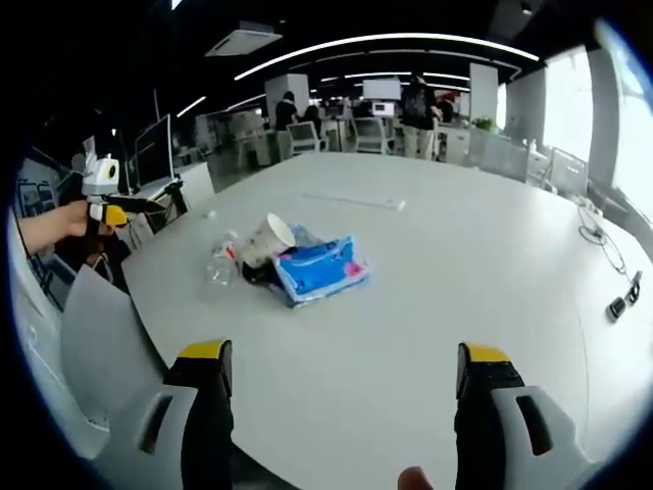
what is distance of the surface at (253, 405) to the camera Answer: 189mm
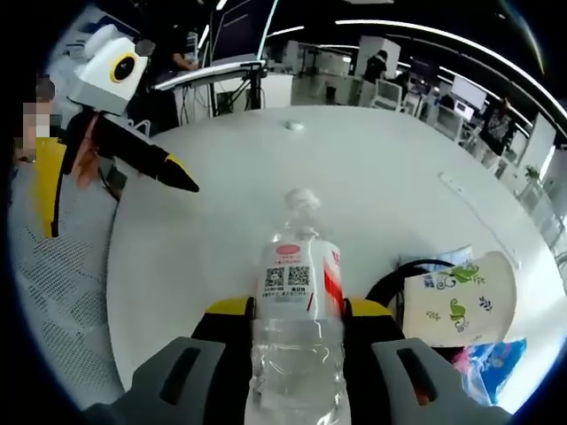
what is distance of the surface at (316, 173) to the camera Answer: 263mm
